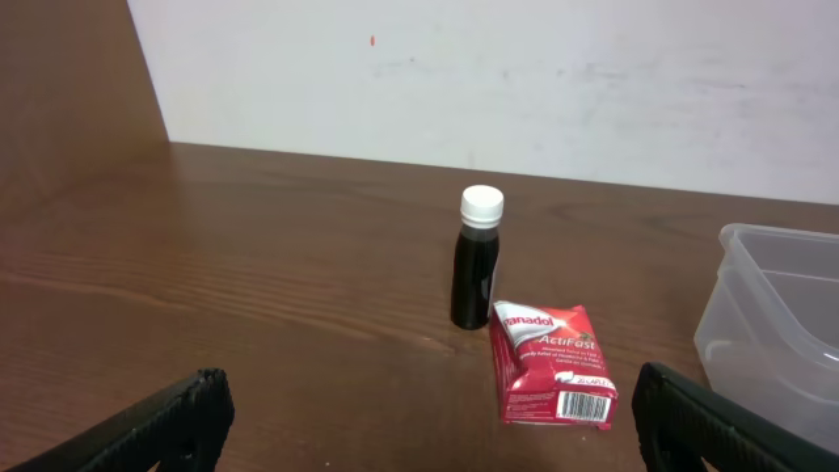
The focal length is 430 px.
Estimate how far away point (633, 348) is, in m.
0.331
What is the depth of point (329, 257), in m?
0.429
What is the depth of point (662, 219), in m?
0.506
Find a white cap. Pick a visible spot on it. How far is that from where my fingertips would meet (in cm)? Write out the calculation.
Where the fingertips would meet: pixel (418, 388), depth ≈ 9.5 cm
White cap: pixel (481, 202), depth ≈ 29.7 cm
Forward = object depth - fingertip depth = 29.7 - 9.5 = 20.2 cm
Right of the fingertips ≈ 4.2 cm
Down from the fingertips ≈ -5.8 cm
Distance = sqrt(forward^2 + right^2 + down^2) = sqrt(20.2^2 + 4.2^2 + (-5.8)^2) = 21.4 cm
